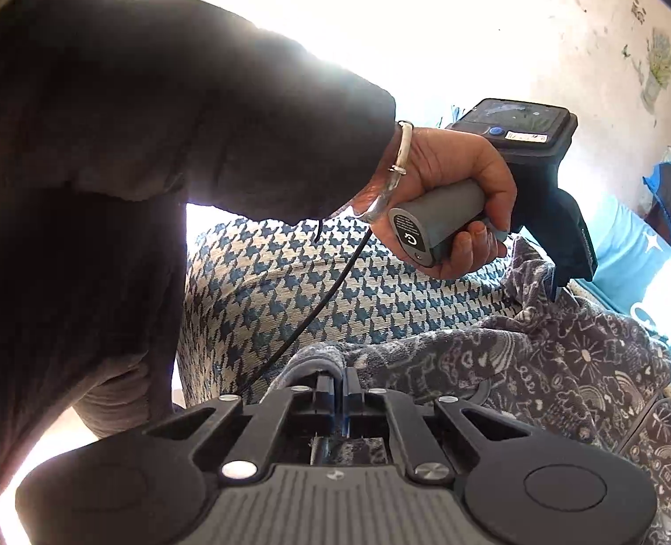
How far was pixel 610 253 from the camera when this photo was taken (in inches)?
15.97

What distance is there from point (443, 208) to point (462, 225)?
0.020 meters

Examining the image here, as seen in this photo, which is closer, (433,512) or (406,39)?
(433,512)

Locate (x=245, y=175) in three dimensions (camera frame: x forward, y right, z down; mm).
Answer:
(145, -42, -46)

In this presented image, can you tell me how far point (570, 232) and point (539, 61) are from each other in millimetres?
923

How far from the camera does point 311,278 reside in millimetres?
283

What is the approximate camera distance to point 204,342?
24.5 cm

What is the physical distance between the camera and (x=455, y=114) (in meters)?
0.643

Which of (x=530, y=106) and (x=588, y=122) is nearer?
(x=530, y=106)

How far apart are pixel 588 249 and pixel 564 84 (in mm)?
988

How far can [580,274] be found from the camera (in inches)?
8.99

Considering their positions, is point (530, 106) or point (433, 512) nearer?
point (433, 512)

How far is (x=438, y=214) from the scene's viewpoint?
0.174 m

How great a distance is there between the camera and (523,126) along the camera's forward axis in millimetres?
183

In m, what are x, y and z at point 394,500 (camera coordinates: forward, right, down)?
(0.045, 0.010, 0.039)

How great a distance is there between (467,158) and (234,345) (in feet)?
0.656

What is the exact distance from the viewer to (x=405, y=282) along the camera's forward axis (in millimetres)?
326
